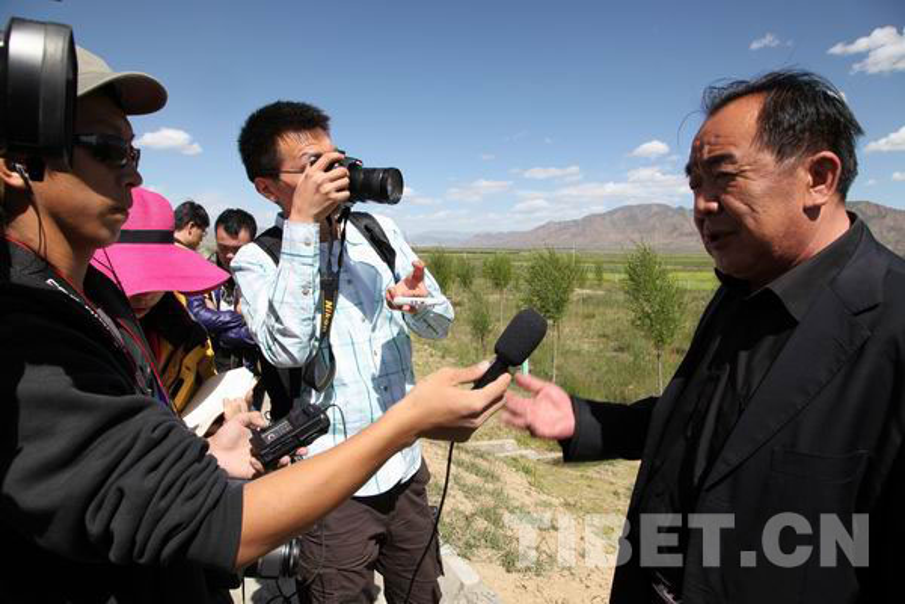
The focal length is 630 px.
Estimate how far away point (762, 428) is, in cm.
100.1
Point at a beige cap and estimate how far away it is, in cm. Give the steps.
Position in the image: (124, 83)
Edge pixels: (76, 56), (163, 104)
Span in the image = sqrt((163 - 76)**2 + (104 - 56)**2) = 99 px
True span ~ 14.9 cm
Distance from the camera = focal length * true span / span in the image = 630 * 14.9 / 99 = 94.8 cm
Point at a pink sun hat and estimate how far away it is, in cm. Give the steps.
Position in the image: (154, 252)
Edge pixels: (121, 230), (211, 289)
Span in the image = sqrt((211 - 121)**2 + (289 - 230)**2) = 108 px
True span ~ 24.3 cm
Distance from the camera = focal length * true span / span in the image = 630 * 24.3 / 108 = 141.8 cm
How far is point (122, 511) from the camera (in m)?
0.730
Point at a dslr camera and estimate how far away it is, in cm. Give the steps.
Position in the image: (370, 181)
Edge pixels: (311, 157), (401, 194)
Span in the image = sqrt((401 - 311)**2 + (194 - 157)**2) = 97 px
True span ~ 21.7 cm
Distance from the camera = focal length * true span / span in the image = 630 * 21.7 / 97 = 140.9 cm
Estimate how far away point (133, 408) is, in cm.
76.7
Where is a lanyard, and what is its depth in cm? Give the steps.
Position in the image: (329, 298)
Edge pixels: (317, 390), (344, 209)
Span in the image = sqrt((344 - 317)**2 + (390 - 209)**2) = 183 px
True span ~ 41.5 cm
Distance from the camera = focal length * true span / span in the image = 630 * 41.5 / 183 = 142.9 cm
